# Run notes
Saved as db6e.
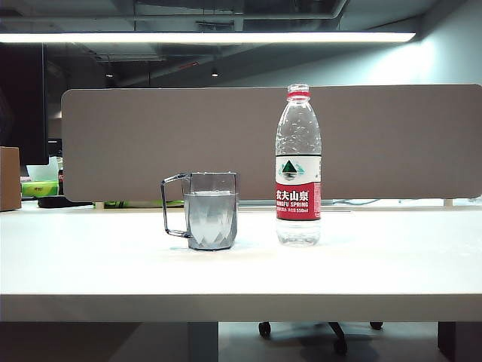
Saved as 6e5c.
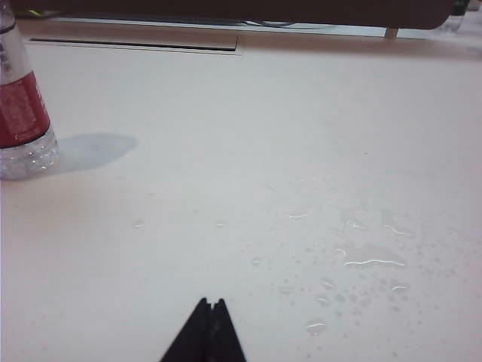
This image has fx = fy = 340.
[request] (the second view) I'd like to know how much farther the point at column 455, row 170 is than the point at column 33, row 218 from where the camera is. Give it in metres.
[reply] about 0.080 m
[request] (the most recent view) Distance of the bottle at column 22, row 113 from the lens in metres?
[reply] about 0.283 m
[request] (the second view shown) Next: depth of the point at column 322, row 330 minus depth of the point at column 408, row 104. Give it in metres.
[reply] about -0.259 m
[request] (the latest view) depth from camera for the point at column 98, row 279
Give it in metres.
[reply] about 0.234 m
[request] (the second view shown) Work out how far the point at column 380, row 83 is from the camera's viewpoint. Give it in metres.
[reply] about 0.526 m
